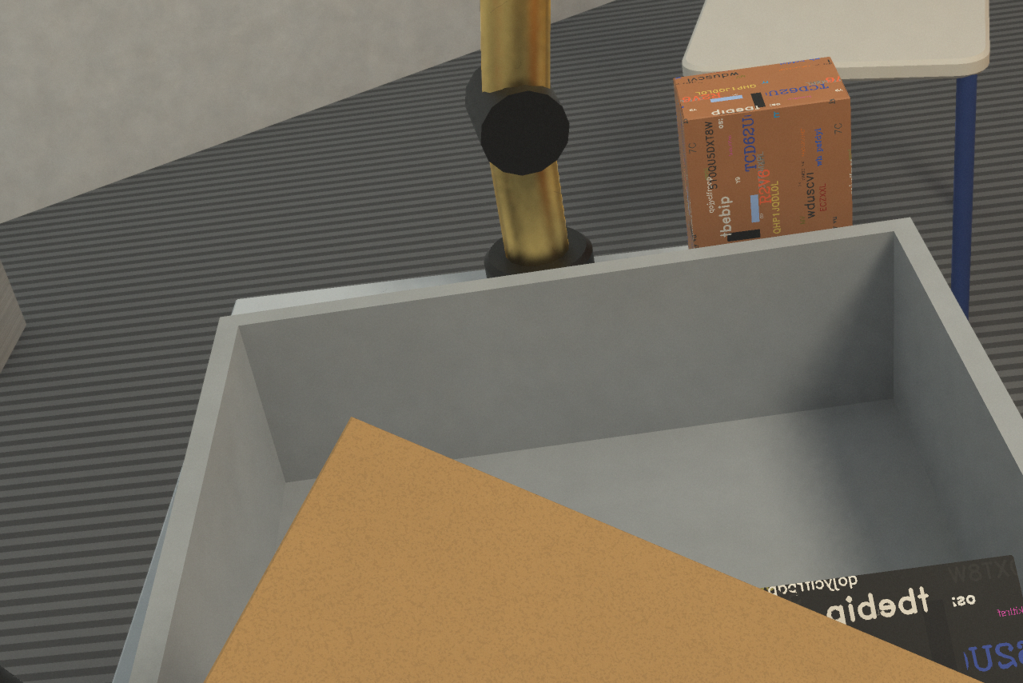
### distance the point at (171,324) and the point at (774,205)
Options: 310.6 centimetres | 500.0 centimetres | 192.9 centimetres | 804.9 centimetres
192.9 centimetres

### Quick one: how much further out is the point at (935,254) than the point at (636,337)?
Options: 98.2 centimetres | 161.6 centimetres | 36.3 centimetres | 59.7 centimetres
161.6 centimetres

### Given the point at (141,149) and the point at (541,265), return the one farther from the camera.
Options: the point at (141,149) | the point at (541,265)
the point at (141,149)

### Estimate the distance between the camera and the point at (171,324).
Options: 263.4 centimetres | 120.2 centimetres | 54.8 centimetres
263.4 centimetres

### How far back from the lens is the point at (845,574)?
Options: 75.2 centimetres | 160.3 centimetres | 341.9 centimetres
75.2 centimetres

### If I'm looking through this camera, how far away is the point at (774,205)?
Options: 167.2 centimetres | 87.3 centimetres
87.3 centimetres

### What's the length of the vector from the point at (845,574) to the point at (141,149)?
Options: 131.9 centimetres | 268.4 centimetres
268.4 centimetres

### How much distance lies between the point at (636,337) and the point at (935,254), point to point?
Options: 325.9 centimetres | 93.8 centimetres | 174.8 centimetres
174.8 centimetres

